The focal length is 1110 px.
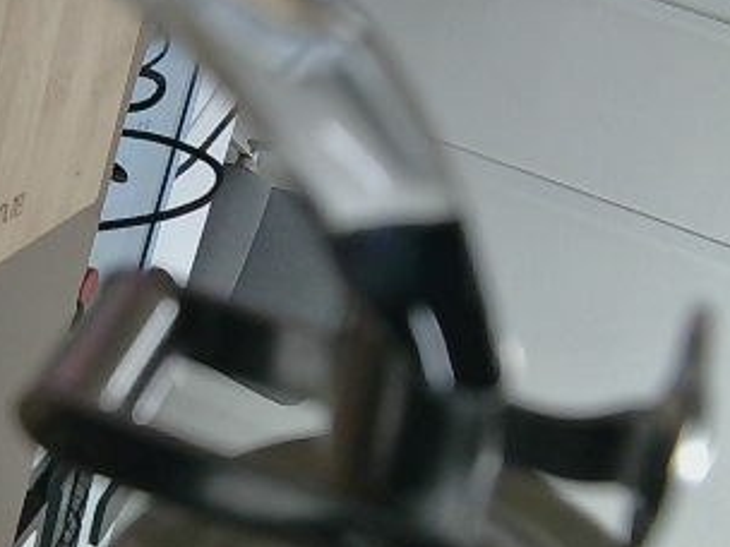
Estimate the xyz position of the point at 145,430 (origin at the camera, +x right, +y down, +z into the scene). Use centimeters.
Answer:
(-3.3, 2.4, 16.4)

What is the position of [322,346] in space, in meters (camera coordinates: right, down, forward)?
(-0.007, 0.012, 0.185)

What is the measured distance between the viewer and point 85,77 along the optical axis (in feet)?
1.424

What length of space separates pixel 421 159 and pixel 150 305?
0.206 ft

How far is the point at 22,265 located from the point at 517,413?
36.3 centimetres

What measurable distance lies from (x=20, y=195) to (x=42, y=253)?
0.099 meters

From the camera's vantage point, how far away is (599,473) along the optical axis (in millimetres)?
184

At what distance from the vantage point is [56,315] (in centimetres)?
56.3

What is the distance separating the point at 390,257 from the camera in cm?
14.6

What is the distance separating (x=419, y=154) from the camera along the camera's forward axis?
139 millimetres

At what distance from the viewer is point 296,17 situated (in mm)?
129

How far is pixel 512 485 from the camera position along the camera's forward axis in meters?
0.192

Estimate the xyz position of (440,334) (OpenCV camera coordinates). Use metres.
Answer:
(0.010, 0.008, 0.154)

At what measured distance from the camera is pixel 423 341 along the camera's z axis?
0.504 feet

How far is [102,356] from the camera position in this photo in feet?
0.564

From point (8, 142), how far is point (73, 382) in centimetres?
24.2
